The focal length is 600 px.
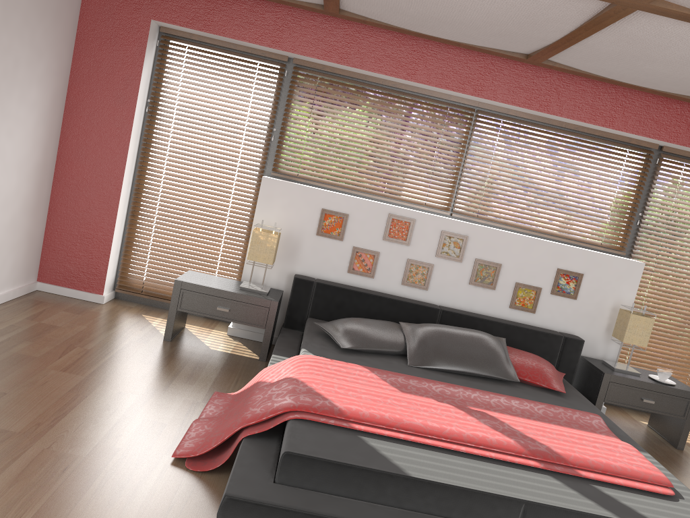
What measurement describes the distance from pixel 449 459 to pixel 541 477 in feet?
1.30

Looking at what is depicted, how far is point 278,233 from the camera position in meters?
4.07

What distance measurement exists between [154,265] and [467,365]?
2563mm

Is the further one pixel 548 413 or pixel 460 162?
pixel 460 162

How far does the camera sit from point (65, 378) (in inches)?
121

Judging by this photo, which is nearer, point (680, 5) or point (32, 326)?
point (680, 5)

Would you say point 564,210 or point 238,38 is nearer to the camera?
point 238,38

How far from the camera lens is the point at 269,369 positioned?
10.5 ft

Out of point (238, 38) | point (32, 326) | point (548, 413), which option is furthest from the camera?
point (238, 38)

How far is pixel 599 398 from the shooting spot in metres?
4.11

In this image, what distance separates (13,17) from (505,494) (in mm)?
3600

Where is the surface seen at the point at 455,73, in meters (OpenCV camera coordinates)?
(0.80, -1.34, 4.33)

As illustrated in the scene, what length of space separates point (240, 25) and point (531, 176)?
2.44 m

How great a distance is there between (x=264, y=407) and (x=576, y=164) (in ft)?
10.6

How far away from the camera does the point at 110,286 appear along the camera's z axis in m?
4.62

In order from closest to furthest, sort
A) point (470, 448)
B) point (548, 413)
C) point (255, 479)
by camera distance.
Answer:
point (255, 479), point (470, 448), point (548, 413)

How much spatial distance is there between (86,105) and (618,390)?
426 cm

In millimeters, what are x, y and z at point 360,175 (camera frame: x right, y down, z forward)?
(116, -639, 4587)

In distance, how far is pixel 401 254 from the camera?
14.4 feet

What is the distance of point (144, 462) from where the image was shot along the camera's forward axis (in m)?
2.47

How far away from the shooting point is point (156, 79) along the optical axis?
4.47 m

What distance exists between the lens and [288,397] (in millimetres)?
2600

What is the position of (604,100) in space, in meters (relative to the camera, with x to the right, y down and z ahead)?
(1.89, -1.16, 4.37)
